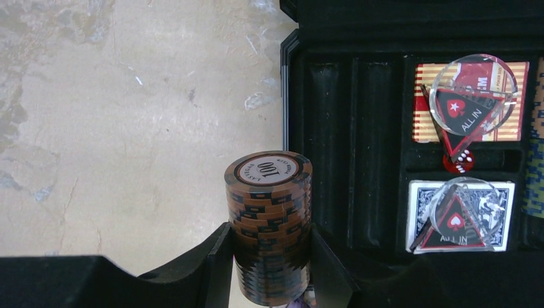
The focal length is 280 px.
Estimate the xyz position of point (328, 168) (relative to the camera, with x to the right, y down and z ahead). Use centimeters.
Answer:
(4.7, 1.0, 25.6)

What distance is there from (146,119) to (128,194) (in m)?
0.081

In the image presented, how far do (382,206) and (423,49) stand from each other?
0.455 feet

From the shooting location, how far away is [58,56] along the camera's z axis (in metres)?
0.267

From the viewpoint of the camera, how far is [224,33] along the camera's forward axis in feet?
0.848

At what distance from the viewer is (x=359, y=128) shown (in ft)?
0.829

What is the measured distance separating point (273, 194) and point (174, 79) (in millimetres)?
206

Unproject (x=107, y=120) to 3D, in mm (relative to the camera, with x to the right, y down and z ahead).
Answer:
(-169, -37, 275)

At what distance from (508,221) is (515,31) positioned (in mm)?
160

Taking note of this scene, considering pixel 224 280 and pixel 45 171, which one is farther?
pixel 45 171

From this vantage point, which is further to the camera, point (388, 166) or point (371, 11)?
point (388, 166)

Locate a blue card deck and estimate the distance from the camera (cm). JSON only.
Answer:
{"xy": [420, 218], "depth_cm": 24.9}

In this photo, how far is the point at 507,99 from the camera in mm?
216

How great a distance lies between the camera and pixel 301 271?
127 millimetres

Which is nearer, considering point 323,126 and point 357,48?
point 357,48

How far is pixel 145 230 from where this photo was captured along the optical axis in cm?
29.1

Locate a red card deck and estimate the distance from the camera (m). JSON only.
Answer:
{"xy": [423, 122], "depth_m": 0.236}

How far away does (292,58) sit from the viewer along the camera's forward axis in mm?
218

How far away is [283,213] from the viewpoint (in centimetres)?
11.2
